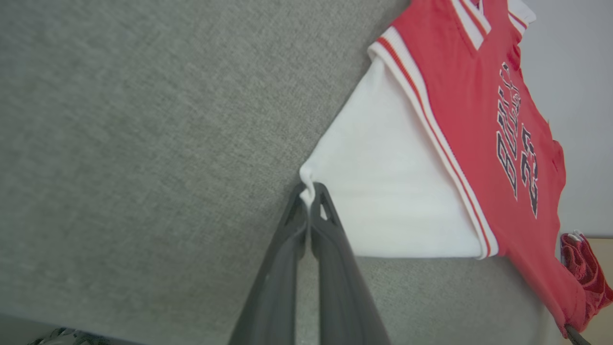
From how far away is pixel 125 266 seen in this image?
0.074m

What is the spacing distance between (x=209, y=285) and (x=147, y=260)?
25 mm

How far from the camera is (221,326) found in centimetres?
9.3

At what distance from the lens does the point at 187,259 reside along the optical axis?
85 mm

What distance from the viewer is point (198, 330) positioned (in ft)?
0.292

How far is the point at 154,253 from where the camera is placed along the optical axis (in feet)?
0.259

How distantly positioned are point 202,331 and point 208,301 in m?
0.013

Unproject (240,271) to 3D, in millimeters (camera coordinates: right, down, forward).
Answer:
(-26, 43, 95)

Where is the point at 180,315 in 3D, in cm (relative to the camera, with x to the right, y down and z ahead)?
(-4.6, 5.6, 8.5)

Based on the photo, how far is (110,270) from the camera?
7.2cm

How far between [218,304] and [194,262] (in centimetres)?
2.1

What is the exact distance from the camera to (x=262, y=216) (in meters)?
0.098

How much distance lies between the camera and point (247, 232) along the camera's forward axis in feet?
0.314
